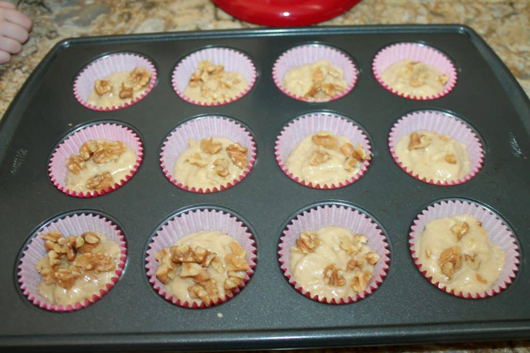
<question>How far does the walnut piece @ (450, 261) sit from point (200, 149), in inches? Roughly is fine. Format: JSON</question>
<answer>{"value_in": 8}</answer>
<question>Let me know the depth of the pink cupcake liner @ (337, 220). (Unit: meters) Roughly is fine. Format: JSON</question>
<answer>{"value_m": 0.44}</answer>
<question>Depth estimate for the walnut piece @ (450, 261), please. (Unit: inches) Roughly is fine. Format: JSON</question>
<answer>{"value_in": 16}</answer>
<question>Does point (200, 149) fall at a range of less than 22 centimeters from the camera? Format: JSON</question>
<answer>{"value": false}</answer>
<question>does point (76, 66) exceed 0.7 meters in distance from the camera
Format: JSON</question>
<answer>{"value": false}</answer>
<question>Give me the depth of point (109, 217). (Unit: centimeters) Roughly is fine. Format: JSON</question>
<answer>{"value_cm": 43}</answer>
